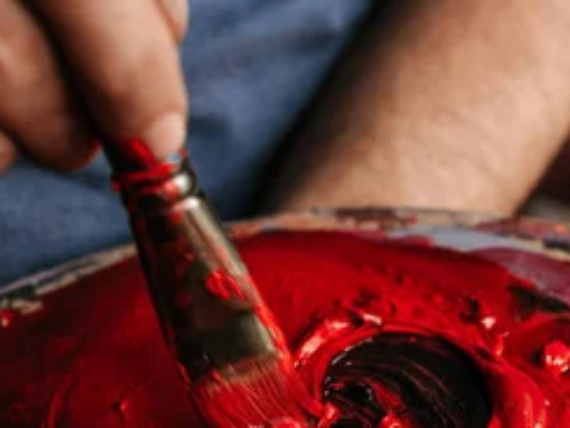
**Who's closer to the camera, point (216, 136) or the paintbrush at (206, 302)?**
the paintbrush at (206, 302)

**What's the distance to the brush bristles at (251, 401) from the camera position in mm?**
388 millimeters

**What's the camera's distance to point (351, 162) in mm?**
522 millimeters

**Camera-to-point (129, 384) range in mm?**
420 millimeters

